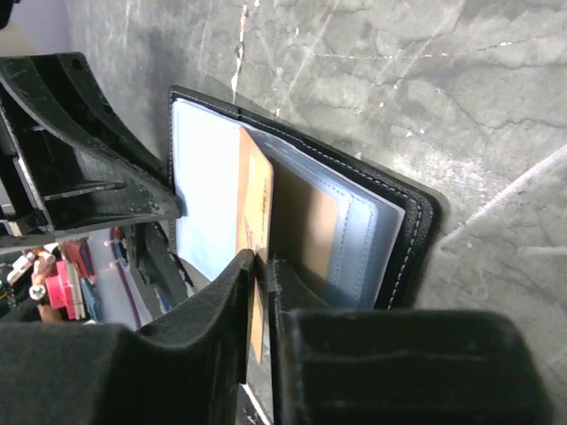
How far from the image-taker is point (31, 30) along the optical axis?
54.2 centimetres

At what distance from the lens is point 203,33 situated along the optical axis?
0.197 meters

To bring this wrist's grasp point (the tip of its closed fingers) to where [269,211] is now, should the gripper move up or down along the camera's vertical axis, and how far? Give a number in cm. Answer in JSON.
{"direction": "up", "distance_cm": 1.8}

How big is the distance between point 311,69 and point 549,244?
3.57 inches

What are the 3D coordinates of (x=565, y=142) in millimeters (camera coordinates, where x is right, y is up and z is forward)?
(56, 14, 77)

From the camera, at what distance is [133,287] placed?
0.462 meters

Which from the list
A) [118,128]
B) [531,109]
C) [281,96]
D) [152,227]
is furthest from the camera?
[152,227]

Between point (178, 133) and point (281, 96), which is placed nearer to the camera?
point (281, 96)

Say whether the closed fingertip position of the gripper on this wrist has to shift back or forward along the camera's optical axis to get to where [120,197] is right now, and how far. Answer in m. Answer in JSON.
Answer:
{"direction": "forward", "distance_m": 0.075}

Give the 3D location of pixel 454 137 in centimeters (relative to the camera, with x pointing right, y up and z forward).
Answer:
(4.2, 1.9, 9.6)

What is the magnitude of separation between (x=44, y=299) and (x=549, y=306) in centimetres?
152.3

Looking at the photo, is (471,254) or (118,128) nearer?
(471,254)

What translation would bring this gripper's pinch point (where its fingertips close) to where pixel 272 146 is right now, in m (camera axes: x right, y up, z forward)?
(0.004, 0.043, -0.006)

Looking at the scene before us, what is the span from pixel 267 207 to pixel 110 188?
132 millimetres

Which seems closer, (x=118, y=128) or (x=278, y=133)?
(x=278, y=133)

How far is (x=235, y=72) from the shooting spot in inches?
7.02

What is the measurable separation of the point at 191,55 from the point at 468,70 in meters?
0.167

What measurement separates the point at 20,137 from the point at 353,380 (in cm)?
23.9

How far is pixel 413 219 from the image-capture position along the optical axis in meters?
0.102

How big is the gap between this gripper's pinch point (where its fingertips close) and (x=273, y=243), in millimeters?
8

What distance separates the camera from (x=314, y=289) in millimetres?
134

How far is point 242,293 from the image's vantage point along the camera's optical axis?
96 millimetres

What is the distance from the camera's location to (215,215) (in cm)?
19.6

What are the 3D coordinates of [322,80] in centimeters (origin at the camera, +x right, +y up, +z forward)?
(1.3, 4.5, 13.1)

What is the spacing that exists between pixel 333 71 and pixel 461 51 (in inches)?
1.76

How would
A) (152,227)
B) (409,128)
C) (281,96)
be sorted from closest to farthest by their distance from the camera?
(409,128)
(281,96)
(152,227)

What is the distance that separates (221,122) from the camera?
170 millimetres
